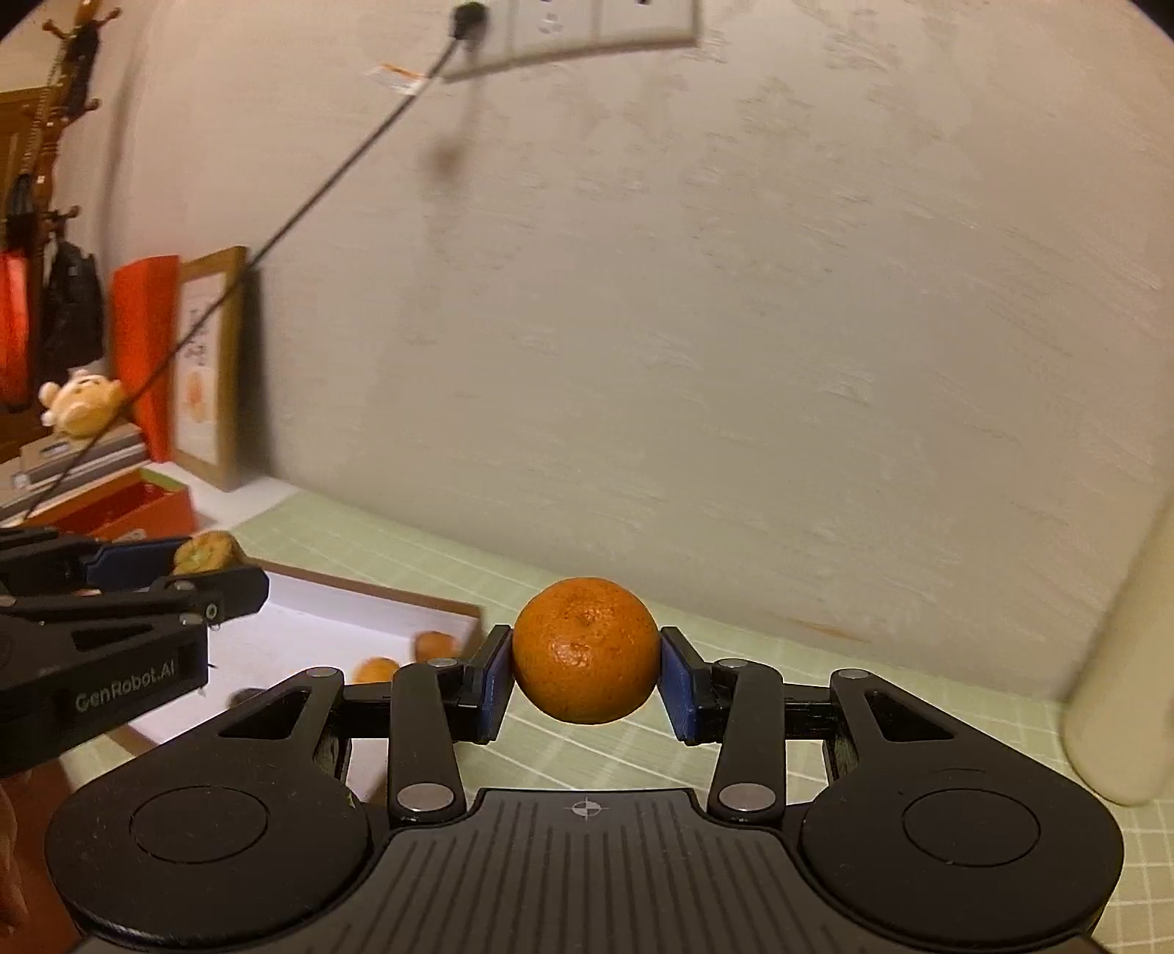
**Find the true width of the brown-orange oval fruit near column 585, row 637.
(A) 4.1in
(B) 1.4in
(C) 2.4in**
(B) 1.4in

